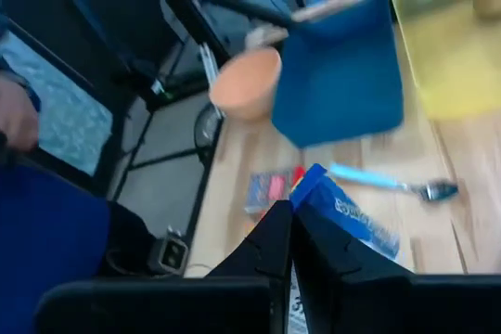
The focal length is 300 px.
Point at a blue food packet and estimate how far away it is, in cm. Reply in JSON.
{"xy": [317, 191], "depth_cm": 11.0}
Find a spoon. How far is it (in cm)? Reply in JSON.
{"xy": [434, 191], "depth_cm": 34.5}
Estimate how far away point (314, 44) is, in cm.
60.1
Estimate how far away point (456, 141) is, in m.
0.368
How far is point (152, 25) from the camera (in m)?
3.150
